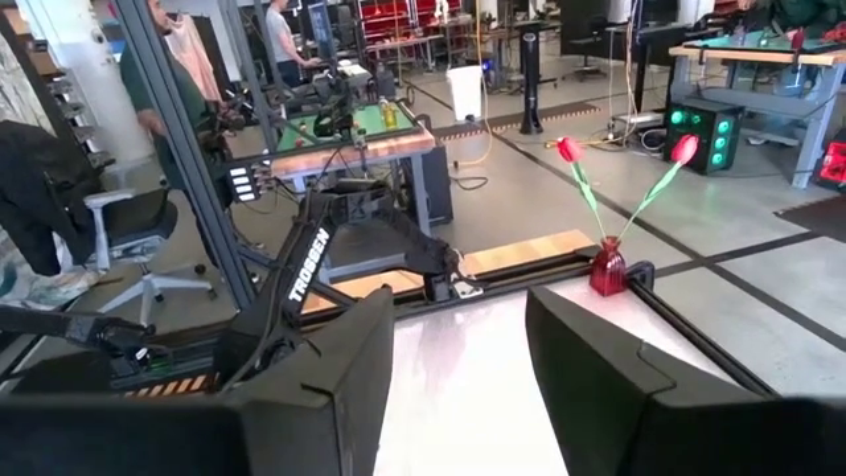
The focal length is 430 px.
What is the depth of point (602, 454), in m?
0.07
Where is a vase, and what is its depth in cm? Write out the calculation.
Location: (610, 263)
Opposite edges: (608, 237), (608, 295)
Apparent span = 295 - 237 = 58 px
Physical span ~ 11.6 cm
Depth = focal length * physical span / apparent span = 430 * 11.6 / 58 = 86.0 cm
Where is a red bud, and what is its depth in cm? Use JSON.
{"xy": [685, 150], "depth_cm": 68.8}
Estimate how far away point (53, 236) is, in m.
2.12
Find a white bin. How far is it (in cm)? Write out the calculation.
Location: (463, 77)
Opposite edges: (464, 66), (464, 120)
Apparent span = 120 - 66 = 54 px
Physical span ~ 61.7 cm
Depth = focal length * physical span / apparent span = 430 * 61.7 / 54 = 491.3 cm
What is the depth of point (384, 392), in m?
0.09
